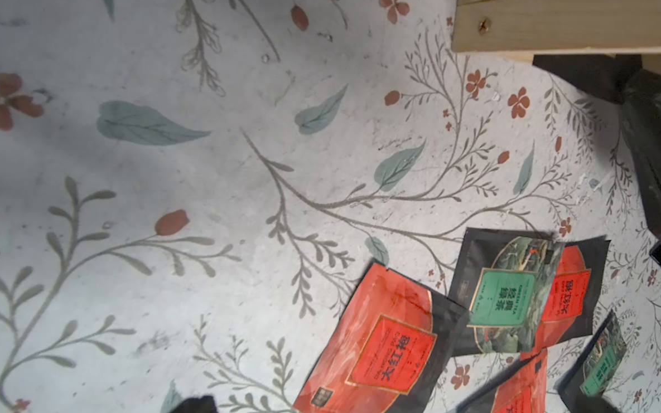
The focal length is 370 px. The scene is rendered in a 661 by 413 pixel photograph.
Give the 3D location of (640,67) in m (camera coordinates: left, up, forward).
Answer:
(-0.166, 0.070, 0.176)

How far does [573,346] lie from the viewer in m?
0.296

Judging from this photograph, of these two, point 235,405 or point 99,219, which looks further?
point 235,405

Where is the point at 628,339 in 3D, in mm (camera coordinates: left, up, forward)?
(-304, -127, 340)

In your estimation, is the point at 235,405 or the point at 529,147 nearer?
the point at 235,405

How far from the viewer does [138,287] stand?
0.487 ft

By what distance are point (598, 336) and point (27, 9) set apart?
0.415 meters

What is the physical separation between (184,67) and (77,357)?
0.102 metres

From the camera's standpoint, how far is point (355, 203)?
0.569ft

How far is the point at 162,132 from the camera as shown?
0.451 ft

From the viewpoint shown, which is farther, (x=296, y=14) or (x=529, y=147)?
(x=529, y=147)

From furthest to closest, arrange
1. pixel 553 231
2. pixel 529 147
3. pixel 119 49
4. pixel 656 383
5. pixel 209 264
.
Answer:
1. pixel 656 383
2. pixel 553 231
3. pixel 529 147
4. pixel 209 264
5. pixel 119 49

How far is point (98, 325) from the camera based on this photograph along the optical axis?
0.483 ft

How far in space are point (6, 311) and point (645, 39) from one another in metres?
0.210

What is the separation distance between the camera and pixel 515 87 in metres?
0.191

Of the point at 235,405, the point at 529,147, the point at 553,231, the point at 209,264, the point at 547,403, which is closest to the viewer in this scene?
the point at 209,264

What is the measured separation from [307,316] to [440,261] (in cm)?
7.9

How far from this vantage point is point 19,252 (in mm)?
133

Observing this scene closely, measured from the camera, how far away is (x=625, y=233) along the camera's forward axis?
11.11 inches

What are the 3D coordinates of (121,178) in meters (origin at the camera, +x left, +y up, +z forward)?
(0.067, 0.009, 0.137)

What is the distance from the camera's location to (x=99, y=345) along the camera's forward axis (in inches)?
5.88

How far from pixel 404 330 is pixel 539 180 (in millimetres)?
122

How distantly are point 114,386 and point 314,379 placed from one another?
8.2 centimetres
